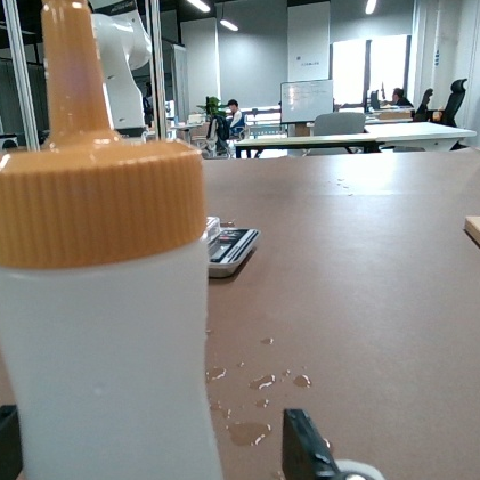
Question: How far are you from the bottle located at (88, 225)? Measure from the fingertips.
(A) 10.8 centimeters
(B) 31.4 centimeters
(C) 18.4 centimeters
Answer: (A) 10.8 centimeters

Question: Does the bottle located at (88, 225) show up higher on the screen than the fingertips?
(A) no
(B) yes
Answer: (B) yes

